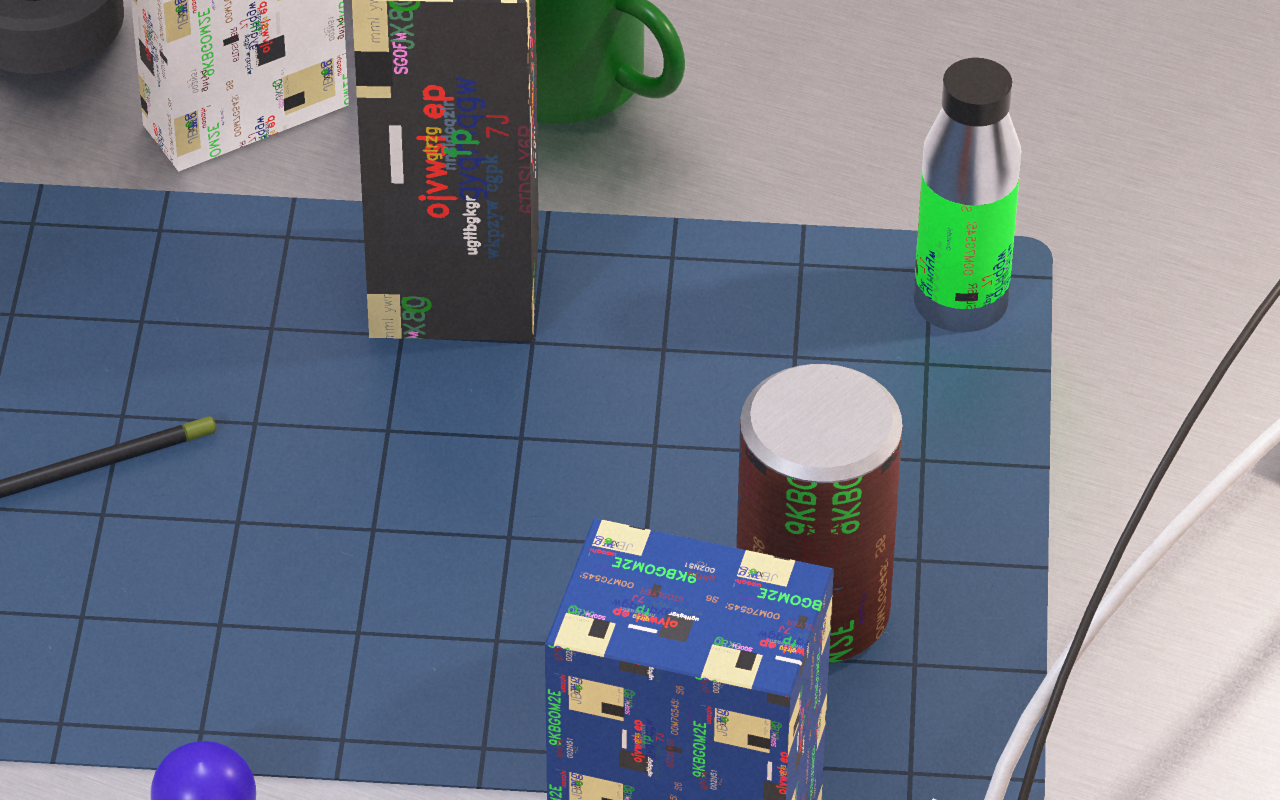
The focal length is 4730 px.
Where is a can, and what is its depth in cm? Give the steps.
Pixel: (825, 488)
Edges: (737, 510), (896, 516)
Span in the image = sqrt((896 - 737)**2 + (516 - 510)**2) = 159 px
Physical span ~ 6.5 cm
Distance = focal length * physical span / span in the image = 4730 * 6.5 / 159 = 193.4 cm
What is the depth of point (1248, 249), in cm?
216.6
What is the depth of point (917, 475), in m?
2.065
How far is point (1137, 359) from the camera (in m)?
2.117
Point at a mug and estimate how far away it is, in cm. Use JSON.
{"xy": [599, 57], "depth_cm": 219.8}
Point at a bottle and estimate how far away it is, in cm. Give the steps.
Pixel: (968, 200)
Edges: (920, 191), (1017, 198)
Span in the image = sqrt((1017 - 920)**2 + (198 - 191)**2) = 97 px
Physical span ~ 4.3 cm
Distance = focal length * physical span / span in the image = 4730 * 4.3 / 97 = 209.7 cm
